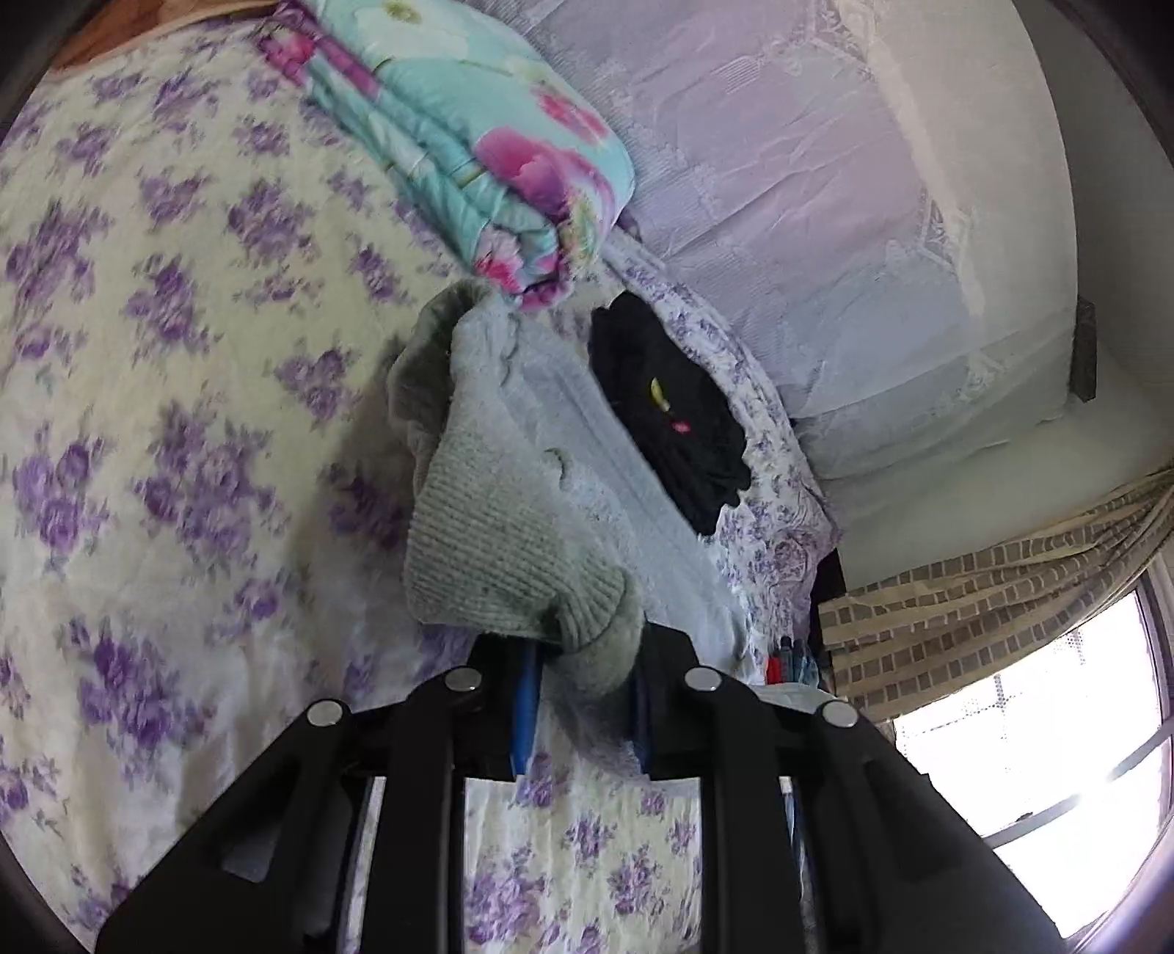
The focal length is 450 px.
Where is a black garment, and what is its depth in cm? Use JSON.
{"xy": [670, 405], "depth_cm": 49.5}
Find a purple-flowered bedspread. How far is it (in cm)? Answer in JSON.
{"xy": [213, 584], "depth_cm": 13.5}
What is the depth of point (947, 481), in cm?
100.6
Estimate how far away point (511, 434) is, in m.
0.11
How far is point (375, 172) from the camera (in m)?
0.28
